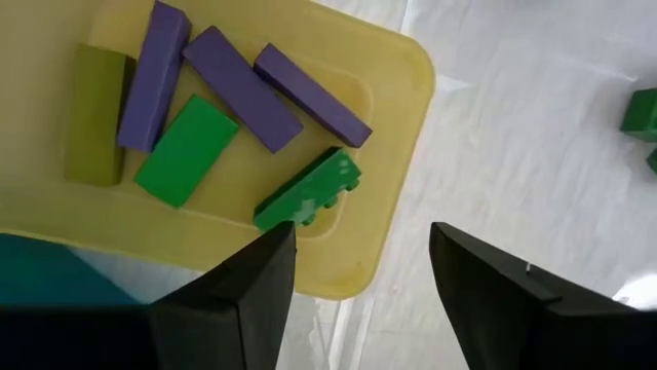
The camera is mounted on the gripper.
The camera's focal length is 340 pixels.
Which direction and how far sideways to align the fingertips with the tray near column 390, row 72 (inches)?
1.2 right
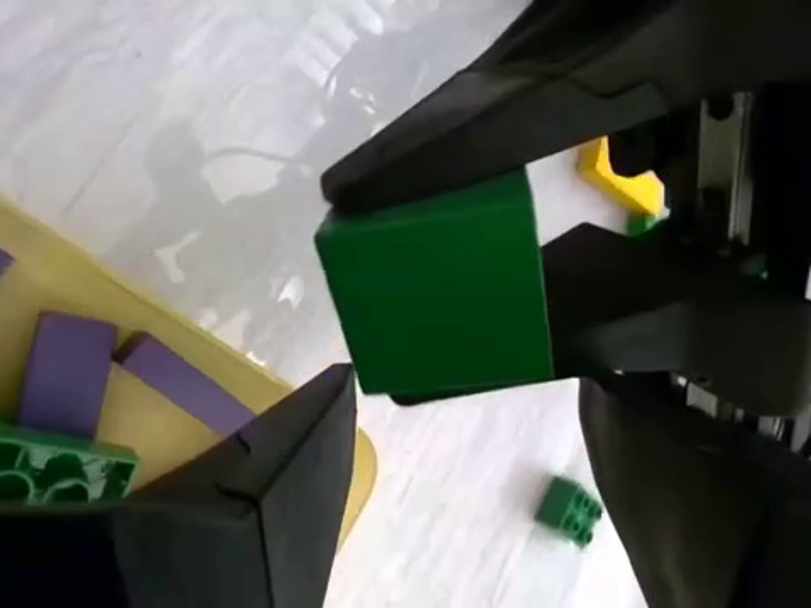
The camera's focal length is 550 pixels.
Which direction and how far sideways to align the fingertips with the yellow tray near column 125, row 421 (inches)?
4.9 left
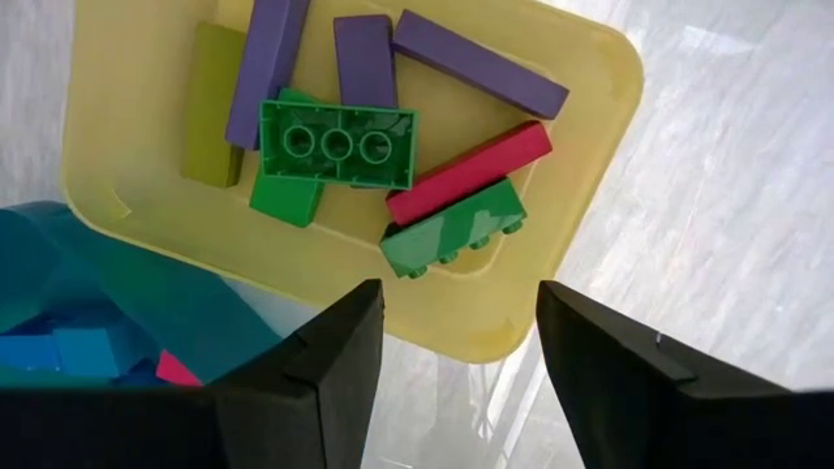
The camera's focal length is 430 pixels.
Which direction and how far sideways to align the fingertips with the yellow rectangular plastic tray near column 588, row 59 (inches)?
2.6 right
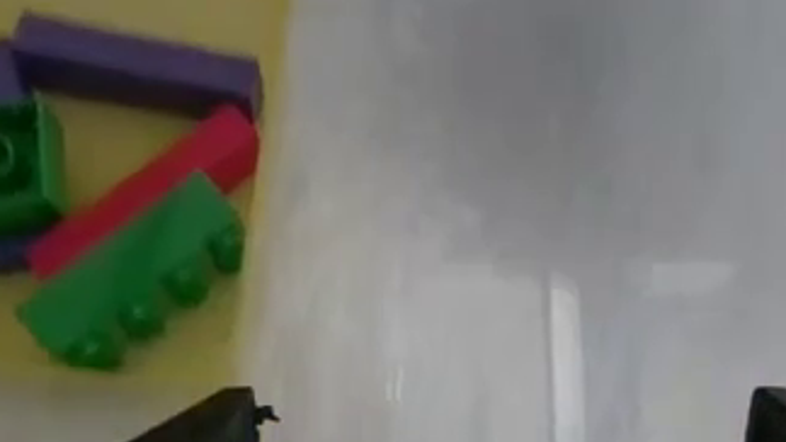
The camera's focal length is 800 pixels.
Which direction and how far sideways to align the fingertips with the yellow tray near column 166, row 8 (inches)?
4.0 left
